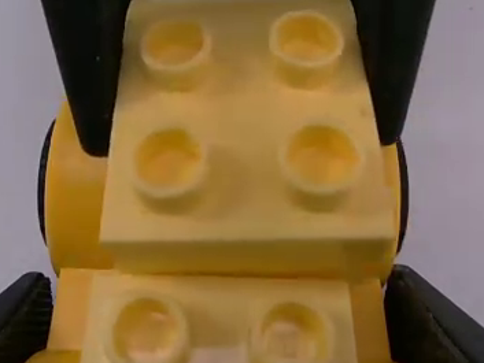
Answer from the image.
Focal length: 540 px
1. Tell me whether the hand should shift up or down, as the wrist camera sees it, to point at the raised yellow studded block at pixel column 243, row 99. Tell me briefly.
Up, in its own frame.
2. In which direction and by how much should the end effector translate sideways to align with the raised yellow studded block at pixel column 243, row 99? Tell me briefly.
Looks like 0.3 centimeters to the right.
